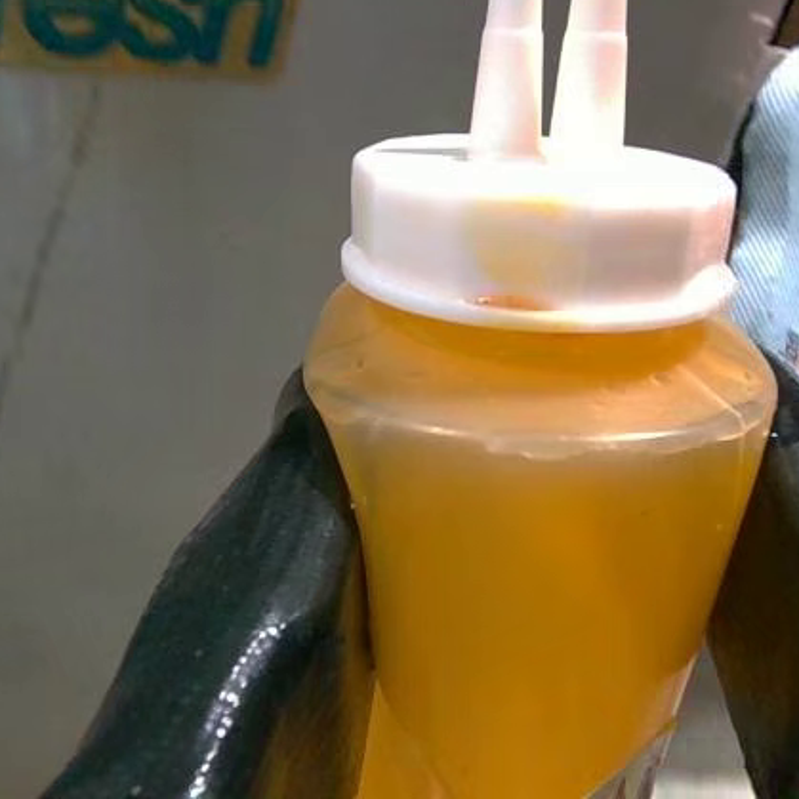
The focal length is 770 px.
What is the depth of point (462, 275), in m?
0.061
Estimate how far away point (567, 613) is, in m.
0.065
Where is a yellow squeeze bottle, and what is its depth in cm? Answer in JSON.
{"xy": [546, 412], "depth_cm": 6.0}
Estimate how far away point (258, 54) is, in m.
0.251
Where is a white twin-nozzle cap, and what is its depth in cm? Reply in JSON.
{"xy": [576, 231], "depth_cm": 5.9}
